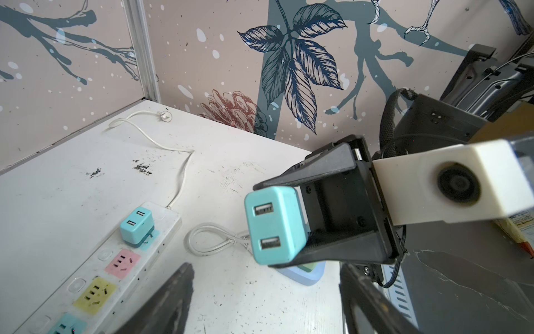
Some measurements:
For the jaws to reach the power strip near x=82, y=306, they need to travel 9.2 in left, 6.9 in down and 3.1 in forward.
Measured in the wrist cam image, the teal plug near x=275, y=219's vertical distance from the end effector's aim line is 0.5 in up.
